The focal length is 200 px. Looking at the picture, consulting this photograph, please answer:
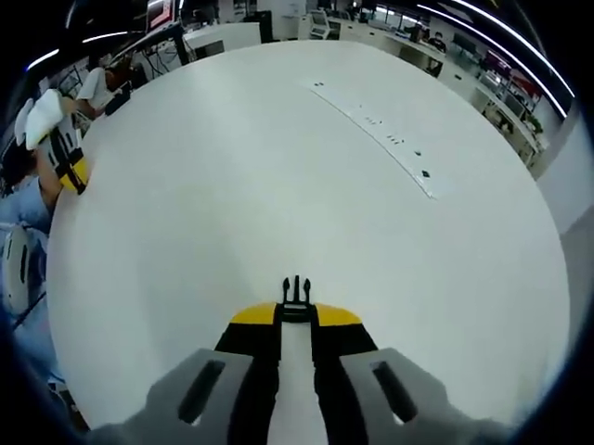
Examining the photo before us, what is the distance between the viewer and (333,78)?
0.960ft

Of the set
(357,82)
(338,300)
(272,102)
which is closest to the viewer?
(338,300)

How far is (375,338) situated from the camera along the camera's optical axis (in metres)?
0.112

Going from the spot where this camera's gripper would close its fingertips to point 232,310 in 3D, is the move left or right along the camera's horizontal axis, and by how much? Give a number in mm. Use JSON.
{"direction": "left", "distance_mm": 56}

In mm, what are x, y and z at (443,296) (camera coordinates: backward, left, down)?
(-124, -125, 65)

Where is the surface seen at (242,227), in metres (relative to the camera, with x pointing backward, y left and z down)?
(-0.149, 0.043, 0.006)

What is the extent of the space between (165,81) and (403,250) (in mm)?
634

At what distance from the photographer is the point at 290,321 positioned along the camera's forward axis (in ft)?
0.385

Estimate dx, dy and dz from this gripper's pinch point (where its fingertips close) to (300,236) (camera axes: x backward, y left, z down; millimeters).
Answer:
(-20, 9, -43)

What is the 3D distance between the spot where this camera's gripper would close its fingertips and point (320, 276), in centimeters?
1.7

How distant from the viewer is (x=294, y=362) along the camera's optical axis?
0.346ft

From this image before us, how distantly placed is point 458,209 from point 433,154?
0.086 meters

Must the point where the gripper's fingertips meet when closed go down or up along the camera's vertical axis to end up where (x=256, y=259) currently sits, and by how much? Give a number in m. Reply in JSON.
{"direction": "up", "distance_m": 0.027}

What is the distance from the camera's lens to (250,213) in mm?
155

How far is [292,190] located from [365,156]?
90mm

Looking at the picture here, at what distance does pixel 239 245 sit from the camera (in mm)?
143

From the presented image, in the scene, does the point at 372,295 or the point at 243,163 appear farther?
the point at 243,163

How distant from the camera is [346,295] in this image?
0.418ft

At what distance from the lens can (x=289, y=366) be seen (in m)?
0.104

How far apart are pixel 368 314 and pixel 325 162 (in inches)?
5.51

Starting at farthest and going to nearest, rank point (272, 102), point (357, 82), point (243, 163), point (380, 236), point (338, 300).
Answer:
point (357, 82) > point (272, 102) > point (243, 163) > point (380, 236) > point (338, 300)

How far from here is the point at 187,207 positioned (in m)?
0.157

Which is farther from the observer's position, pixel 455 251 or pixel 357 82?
pixel 357 82

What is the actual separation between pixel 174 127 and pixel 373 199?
0.274 metres

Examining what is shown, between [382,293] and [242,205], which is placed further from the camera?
[242,205]

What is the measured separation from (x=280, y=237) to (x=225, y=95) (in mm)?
263

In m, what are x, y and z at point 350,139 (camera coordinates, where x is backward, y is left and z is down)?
(-0.202, -0.060, -0.091)
